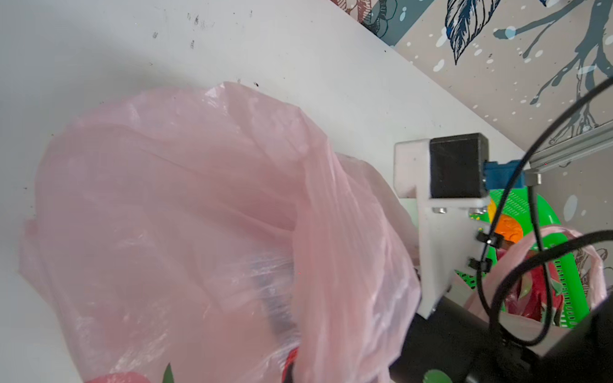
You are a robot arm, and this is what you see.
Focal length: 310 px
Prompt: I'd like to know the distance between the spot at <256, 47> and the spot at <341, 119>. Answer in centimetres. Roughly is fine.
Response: Approx. 15 centimeters

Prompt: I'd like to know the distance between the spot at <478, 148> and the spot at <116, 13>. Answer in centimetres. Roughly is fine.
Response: Approx. 37 centimeters

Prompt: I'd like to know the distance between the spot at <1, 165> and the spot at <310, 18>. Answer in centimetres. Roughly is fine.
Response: Approx. 45 centimeters

